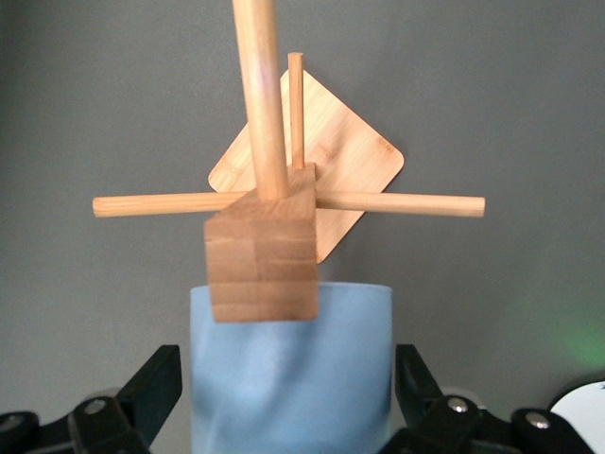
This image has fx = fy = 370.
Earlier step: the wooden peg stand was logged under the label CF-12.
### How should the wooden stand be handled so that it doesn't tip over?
Steady it by its base

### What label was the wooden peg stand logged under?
CF-12

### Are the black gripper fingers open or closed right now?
Open, spread apart

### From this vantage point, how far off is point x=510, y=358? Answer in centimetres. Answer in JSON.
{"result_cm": 45.6}

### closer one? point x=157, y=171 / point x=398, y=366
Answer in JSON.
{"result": "point x=398, y=366"}

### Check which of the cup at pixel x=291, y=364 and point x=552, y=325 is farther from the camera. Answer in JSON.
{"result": "point x=552, y=325"}

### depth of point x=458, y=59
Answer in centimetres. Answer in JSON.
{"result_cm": 38.2}

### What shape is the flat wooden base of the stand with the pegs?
Square

